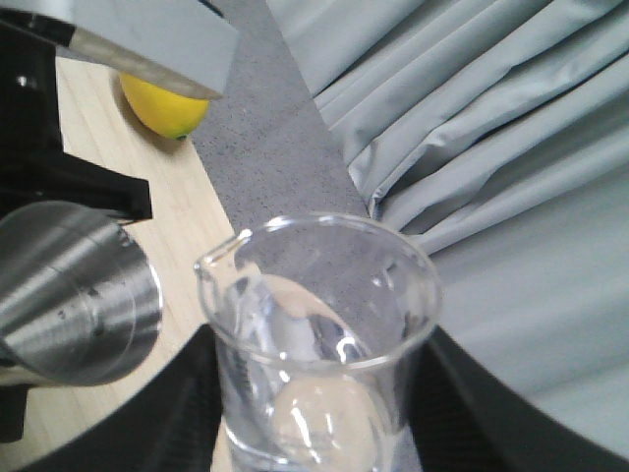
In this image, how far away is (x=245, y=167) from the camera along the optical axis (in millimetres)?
510

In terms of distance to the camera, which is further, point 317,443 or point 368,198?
point 368,198

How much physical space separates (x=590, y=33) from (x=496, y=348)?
396 mm

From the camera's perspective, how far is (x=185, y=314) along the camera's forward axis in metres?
0.34

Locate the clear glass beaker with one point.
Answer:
(314, 324)

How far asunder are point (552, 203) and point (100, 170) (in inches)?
22.77

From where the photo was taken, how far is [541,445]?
0.07 meters

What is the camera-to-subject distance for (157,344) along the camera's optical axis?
308 mm

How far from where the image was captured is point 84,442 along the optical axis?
6.9 cm

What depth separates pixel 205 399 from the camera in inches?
3.64

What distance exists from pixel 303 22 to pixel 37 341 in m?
0.70

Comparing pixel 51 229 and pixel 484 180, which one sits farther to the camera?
pixel 484 180

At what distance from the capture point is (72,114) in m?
0.34

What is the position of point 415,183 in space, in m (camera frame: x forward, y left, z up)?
(0.678, -0.137, 0.059)

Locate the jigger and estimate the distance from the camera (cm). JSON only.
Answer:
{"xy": [74, 295], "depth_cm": 13.3}

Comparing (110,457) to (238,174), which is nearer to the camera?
(110,457)

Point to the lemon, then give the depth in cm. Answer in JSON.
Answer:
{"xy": [168, 107], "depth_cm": 35.3}

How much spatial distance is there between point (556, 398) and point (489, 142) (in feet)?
1.11

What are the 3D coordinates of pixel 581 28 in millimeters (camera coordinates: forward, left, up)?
(559, -303, 227)

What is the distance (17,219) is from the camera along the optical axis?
4.45 inches
